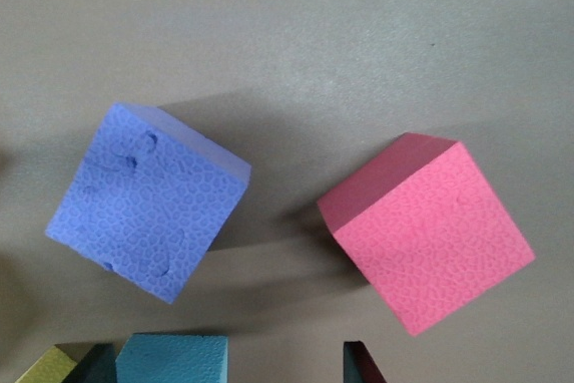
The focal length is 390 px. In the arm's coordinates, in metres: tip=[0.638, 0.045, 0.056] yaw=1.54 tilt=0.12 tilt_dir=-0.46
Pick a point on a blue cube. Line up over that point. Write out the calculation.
Blue cube: pixel (149, 200)
Where the gripper would land: (240, 287)
Offset right in the image: about -0.029 m
Offset up in the image: about 0.064 m
Image right, in the arm's axes = (cos(yaw), sin(yaw)) = (cos(1.54), sin(1.54)) = (0.031, 1.000)
Image up, in the arm's axes = (-sin(yaw), cos(yaw)) = (-1.000, 0.031)
Move = offset right * image right + offset up * image up = -0.029 * (0.031, 1.000) + 0.064 * (-1.000, 0.031) = (-0.065, -0.027) m
New position = tip + move = (0.638, 0.045) + (-0.065, -0.027) = (0.573, 0.018) m
Length of the move = sqrt((-0.065)^2 + (-0.027)^2) = 0.070 m
Already lined up (within 0.02 m)? 0.070 >= 0.02, so no
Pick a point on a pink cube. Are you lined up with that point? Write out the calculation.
Pink cube: pixel (419, 220)
Where the gripper would land: (240, 287)
Offset right in the image: about 0.075 m
Offset up in the image: about 0.055 m
Image right, in the arm's axes = (cos(yaw), sin(yaw)) = (cos(1.54), sin(1.54)) = (0.031, 1.000)
Image up, in the arm's axes = (-sin(yaw), cos(yaw)) = (-1.000, 0.031)
Move = offset right * image right + offset up * image up = 0.075 * (0.031, 1.000) + 0.055 * (-1.000, 0.031) = (-0.053, 0.077) m
New position = tip + move = (0.638, 0.045) + (-0.053, 0.077) = (0.585, 0.122) m
Length of the move = sqrt((-0.053)^2 + 0.077^2) = 0.093 m
Lined up (within 0.02 m)? 0.093 >= 0.02, so no
